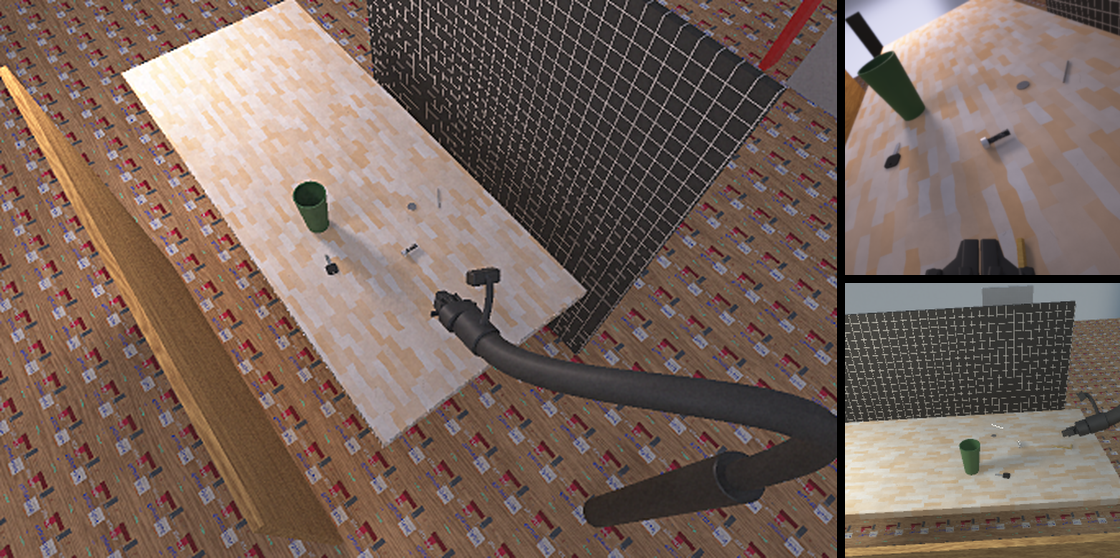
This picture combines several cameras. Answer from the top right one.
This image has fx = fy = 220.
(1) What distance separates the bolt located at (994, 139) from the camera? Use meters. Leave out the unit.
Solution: 0.274
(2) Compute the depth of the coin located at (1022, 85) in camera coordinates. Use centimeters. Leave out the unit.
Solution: 34.6
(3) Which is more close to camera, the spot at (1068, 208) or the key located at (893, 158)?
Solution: spot at (1068, 208)
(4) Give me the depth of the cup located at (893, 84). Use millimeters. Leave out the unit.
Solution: 357
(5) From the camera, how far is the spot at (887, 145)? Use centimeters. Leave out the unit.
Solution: 38.2
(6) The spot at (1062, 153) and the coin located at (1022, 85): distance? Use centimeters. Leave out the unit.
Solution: 15.2
